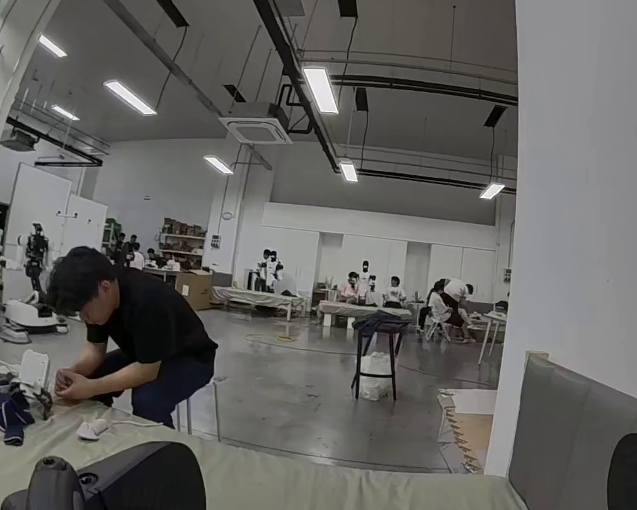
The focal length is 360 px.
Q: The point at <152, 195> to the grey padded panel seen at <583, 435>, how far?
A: About 1026 cm, straight-line.
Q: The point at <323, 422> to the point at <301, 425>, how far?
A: About 18 cm, straight-line.
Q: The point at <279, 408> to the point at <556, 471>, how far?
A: About 235 cm, straight-line.
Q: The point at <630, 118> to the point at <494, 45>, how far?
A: About 598 cm, straight-line.
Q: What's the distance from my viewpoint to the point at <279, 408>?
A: 263 cm or so.
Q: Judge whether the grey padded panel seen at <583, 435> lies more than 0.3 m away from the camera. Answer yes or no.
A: Yes
